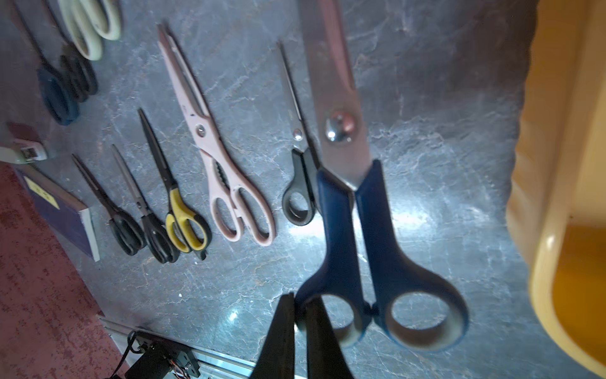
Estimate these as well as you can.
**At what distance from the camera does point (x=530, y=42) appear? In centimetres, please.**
10.8 cm

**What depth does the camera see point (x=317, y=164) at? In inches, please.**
7.0 in

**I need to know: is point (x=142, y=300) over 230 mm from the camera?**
Yep

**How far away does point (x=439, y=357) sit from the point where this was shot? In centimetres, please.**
19.5 cm

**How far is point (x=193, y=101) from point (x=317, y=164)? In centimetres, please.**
13.1 cm

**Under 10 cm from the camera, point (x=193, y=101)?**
Nope

